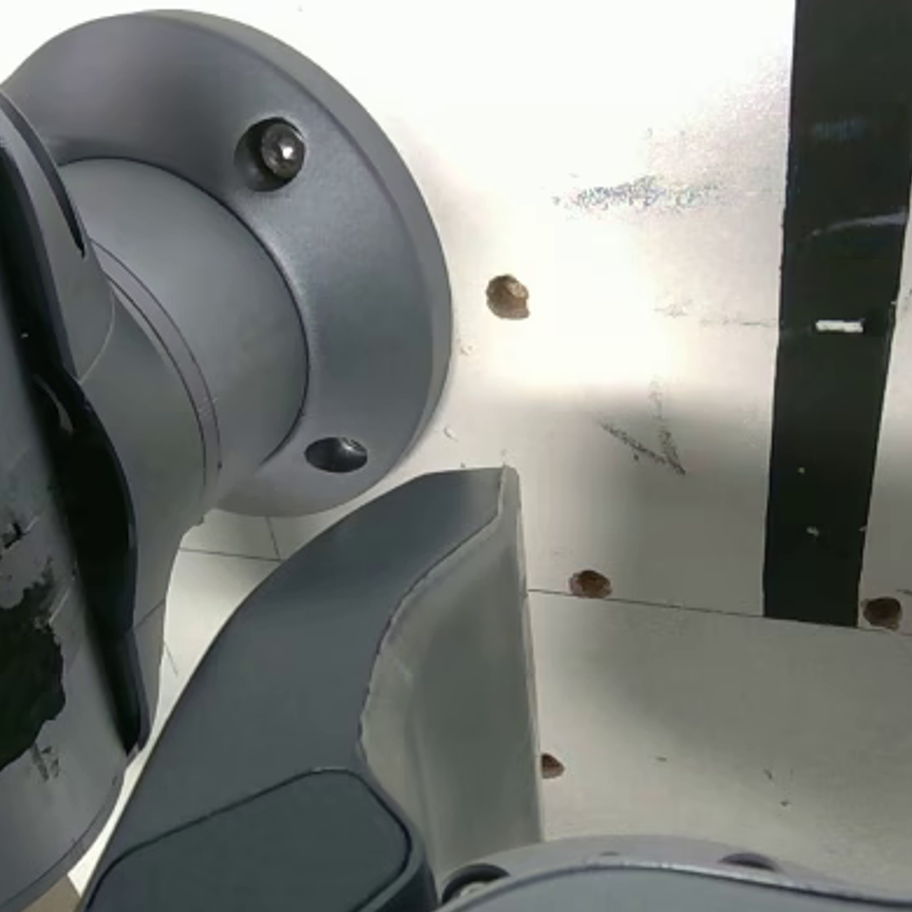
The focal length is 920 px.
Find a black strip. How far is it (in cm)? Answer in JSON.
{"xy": [857, 47], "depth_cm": 14.0}
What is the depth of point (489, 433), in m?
0.200
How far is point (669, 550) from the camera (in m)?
0.203
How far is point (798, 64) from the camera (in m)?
0.143
